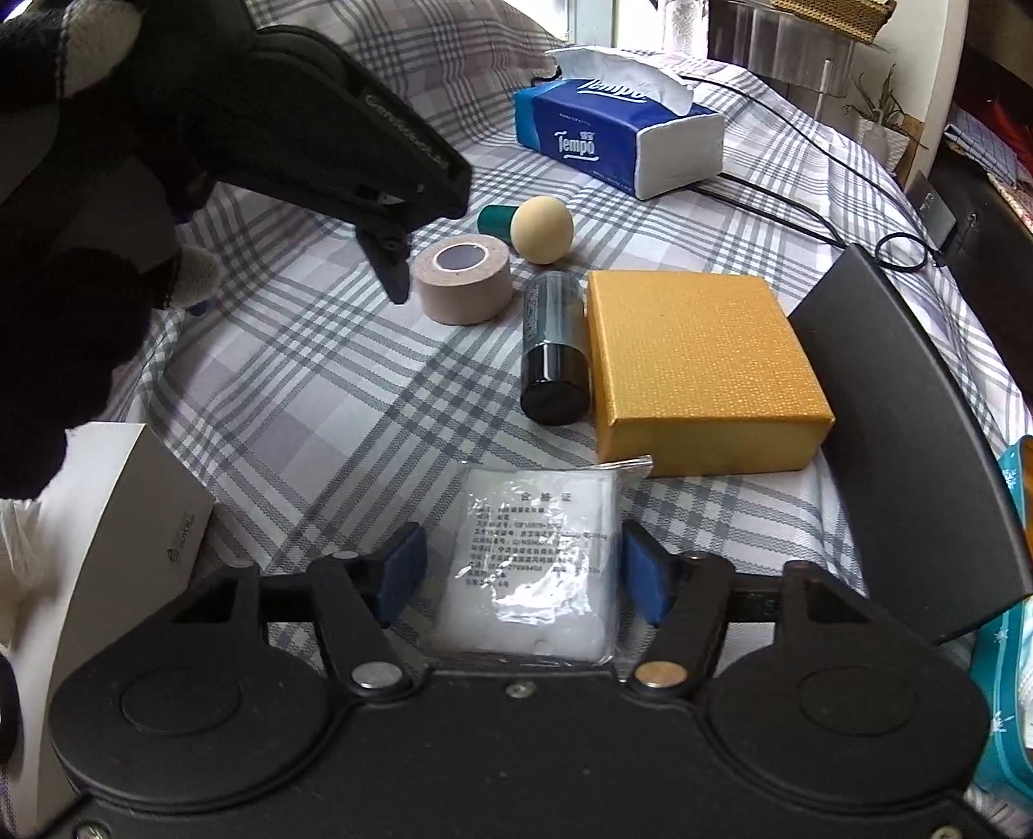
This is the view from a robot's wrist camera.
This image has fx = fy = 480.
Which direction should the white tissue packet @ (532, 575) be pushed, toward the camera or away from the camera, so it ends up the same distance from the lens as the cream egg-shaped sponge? Away from the camera
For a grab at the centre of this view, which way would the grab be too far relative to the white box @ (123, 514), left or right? Right
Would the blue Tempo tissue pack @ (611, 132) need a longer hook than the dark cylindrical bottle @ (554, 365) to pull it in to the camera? Yes
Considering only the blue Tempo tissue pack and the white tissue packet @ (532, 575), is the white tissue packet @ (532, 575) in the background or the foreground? The foreground
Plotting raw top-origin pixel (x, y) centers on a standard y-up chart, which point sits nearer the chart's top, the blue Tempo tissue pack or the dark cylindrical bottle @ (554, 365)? The dark cylindrical bottle
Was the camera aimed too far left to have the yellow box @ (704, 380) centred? Yes
